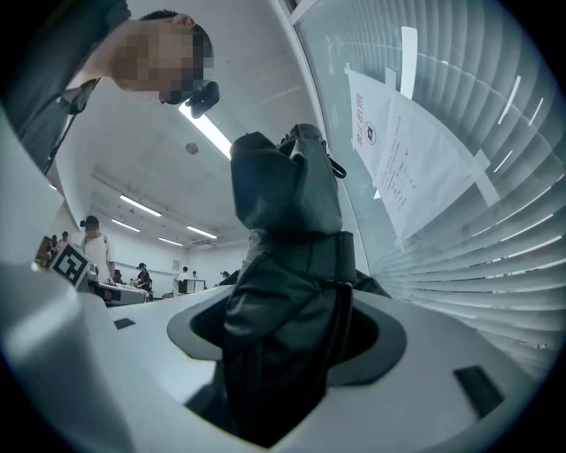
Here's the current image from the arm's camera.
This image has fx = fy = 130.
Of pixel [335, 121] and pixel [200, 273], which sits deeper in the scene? pixel [200, 273]
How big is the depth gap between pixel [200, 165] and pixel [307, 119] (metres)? 0.79
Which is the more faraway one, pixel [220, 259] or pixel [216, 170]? pixel [220, 259]
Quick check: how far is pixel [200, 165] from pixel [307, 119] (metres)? 2.51
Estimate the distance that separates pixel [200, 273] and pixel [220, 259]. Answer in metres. 1.39
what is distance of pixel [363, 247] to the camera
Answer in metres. 0.81
